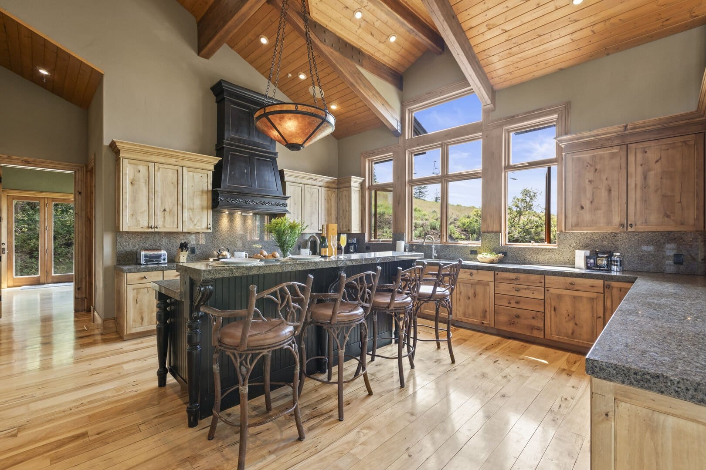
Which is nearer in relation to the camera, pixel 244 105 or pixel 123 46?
pixel 123 46

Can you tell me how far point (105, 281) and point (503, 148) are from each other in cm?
589

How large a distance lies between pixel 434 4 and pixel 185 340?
4.28 meters

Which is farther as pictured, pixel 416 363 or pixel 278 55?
pixel 278 55

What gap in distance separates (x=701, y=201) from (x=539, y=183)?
5.37 feet

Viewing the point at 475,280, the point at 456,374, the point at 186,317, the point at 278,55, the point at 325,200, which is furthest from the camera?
the point at 325,200

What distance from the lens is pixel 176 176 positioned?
14.8 feet

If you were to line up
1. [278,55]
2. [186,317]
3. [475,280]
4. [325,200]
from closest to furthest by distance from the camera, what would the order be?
[186,317], [475,280], [278,55], [325,200]

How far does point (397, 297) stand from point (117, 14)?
5.34 meters

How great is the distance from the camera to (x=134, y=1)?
4.50 meters

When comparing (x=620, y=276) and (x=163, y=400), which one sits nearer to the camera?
(x=163, y=400)

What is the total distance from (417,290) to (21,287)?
966 centimetres

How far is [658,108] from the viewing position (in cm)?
350

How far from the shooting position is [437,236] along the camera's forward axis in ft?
18.2

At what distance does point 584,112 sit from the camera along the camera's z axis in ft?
13.1

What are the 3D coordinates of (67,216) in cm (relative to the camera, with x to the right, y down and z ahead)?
(-735, -47, 815)

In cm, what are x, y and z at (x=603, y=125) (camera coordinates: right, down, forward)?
(302, -131, 381)

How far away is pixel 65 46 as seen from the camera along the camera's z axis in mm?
4008

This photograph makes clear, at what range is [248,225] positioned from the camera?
222 inches

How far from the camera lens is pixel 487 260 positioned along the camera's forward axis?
4.48 metres

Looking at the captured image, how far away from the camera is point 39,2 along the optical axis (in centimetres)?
384

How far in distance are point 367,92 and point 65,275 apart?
900cm

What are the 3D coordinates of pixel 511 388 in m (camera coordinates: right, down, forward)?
(1.36, 1.32, 2.72)
